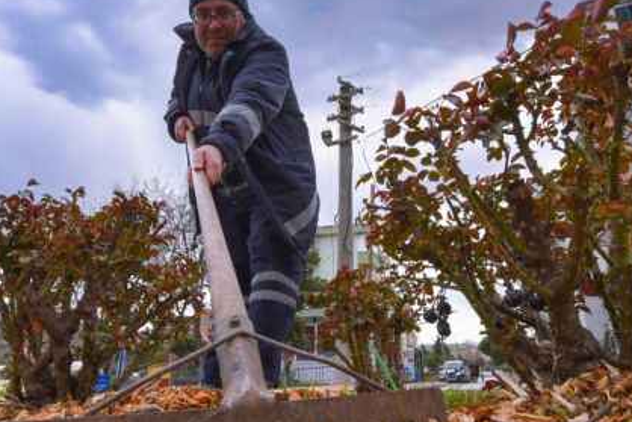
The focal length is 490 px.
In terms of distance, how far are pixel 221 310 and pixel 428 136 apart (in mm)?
1174

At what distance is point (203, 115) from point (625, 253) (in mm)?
2401

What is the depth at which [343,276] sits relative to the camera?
172 inches

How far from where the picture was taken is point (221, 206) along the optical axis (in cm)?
291

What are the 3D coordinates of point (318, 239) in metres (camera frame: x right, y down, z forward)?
(0.15, 2.24, 37.74)

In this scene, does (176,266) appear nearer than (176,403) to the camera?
No

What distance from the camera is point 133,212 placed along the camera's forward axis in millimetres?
3941

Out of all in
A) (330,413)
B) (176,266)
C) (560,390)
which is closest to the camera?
(330,413)

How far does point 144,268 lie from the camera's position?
4042 mm

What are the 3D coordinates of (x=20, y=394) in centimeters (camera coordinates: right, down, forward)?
(-209, 129, 342)

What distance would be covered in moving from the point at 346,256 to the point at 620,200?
970 centimetres

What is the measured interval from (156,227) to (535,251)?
9.95ft

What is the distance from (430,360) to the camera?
31080mm

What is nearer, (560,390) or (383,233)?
(560,390)

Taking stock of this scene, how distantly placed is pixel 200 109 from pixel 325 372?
17479 millimetres

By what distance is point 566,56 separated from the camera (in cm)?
168

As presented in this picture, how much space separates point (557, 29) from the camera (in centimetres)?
170

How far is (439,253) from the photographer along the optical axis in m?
2.33

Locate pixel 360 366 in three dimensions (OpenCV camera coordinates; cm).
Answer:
(37, 129, 405)

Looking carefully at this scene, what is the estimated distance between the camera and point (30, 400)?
3.29m

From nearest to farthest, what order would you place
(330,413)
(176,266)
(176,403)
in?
(330,413), (176,403), (176,266)

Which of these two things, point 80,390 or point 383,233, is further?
point 80,390

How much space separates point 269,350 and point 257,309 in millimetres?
235
